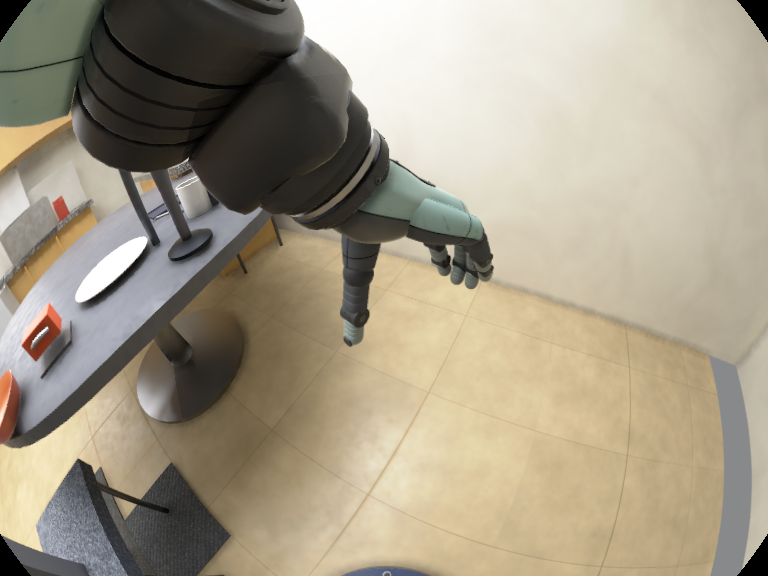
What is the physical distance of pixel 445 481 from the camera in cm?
73.7

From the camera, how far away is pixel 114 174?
6.303 feet

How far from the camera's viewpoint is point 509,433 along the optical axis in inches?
32.68

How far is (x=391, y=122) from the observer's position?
1153 millimetres

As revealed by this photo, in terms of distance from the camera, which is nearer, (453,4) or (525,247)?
(453,4)

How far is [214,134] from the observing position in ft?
0.24

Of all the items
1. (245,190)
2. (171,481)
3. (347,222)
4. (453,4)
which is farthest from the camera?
(171,481)

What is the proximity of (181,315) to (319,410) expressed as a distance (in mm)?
1220

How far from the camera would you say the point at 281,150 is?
7.6cm

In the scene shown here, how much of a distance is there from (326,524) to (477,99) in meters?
1.66

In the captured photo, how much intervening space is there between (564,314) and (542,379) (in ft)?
1.44

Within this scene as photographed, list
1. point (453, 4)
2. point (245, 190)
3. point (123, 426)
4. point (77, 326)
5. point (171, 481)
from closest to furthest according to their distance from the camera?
1. point (245, 190)
2. point (77, 326)
3. point (453, 4)
4. point (171, 481)
5. point (123, 426)

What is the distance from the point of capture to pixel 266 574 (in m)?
0.48

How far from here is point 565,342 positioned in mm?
1084

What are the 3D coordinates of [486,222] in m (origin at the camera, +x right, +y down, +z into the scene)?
(0.498, -0.318, 1.246)

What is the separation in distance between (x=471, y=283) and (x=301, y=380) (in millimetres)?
1026

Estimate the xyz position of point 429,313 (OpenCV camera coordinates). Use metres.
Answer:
(0.221, 0.124, 1.320)

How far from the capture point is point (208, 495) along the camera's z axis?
26.84 inches

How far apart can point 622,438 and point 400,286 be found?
4.358 ft

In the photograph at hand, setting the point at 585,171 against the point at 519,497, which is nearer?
the point at 519,497

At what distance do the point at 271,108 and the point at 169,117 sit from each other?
0.03 metres

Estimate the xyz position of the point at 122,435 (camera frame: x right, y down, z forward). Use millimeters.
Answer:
(-1353, 763, 805)
